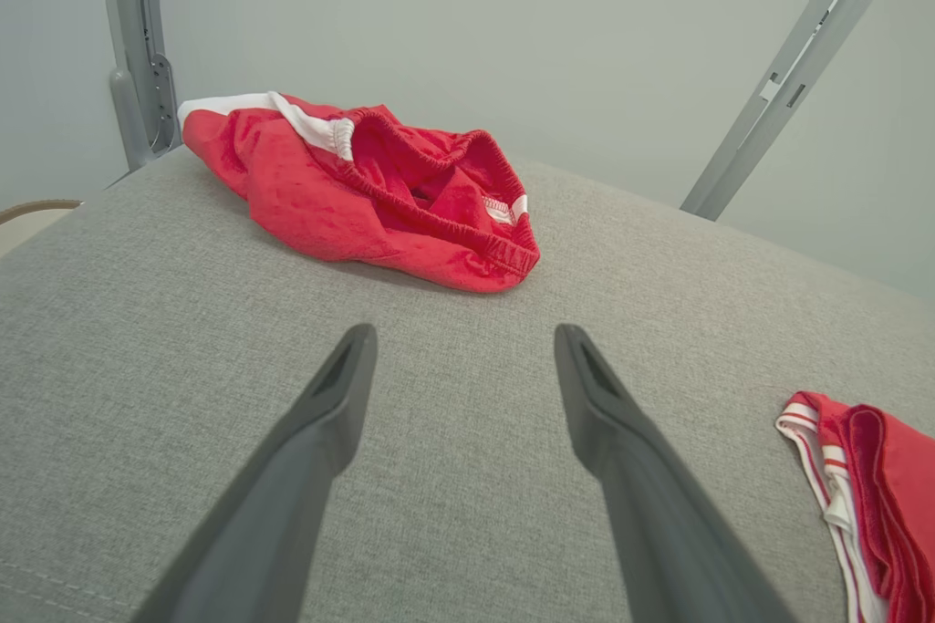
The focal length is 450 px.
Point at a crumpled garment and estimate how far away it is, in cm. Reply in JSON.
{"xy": [379, 201], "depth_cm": 27.7}
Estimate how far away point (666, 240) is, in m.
0.41
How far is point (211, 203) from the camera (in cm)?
29.8
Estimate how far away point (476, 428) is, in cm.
22.1
